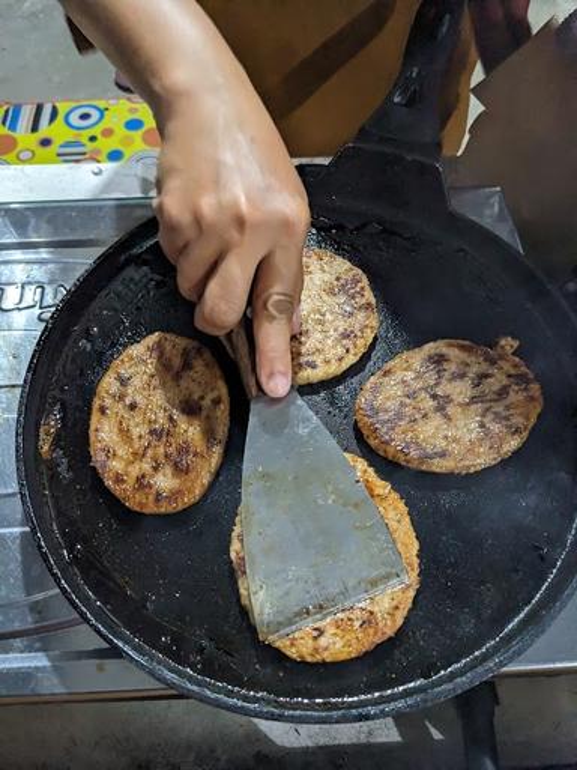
The distance from the camera to the metal spatula comes out to fifty-three centimetres.
